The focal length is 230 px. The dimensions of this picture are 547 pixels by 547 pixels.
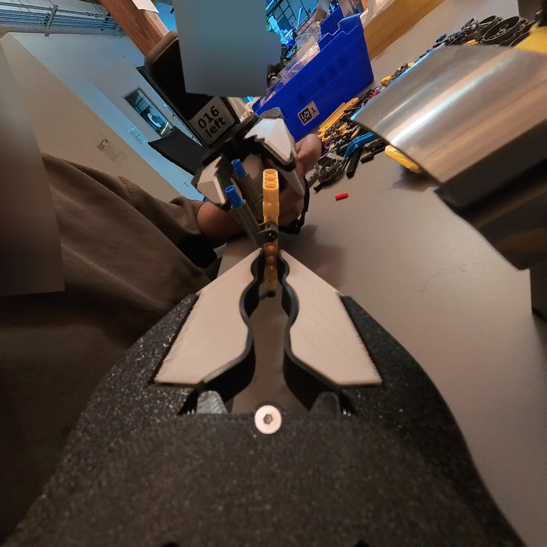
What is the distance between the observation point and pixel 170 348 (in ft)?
0.239

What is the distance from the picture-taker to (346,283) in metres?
0.198

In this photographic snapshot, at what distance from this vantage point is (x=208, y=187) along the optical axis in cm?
16.4

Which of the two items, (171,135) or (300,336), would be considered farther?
(171,135)

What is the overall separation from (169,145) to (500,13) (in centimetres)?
122.8

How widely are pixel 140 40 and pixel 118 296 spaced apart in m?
1.943

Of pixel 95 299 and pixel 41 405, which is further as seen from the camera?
pixel 95 299

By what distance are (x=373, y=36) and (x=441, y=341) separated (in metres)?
0.765

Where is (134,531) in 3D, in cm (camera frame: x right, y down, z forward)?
(-2.3, 4.2, 3.8)

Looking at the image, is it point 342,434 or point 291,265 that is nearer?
point 342,434

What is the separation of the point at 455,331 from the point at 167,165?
4767 millimetres

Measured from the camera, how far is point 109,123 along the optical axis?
3.370 metres

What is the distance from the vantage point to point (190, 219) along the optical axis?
41.8cm

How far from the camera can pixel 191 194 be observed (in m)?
4.228

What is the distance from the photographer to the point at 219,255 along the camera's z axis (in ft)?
1.528

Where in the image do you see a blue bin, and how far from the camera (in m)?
[325, 79], 0.456 m

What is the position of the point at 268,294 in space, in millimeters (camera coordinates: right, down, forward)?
(-3, 14, 152)

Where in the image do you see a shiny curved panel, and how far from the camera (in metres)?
[458,98], 0.045 metres

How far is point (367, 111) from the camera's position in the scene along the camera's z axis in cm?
6.3
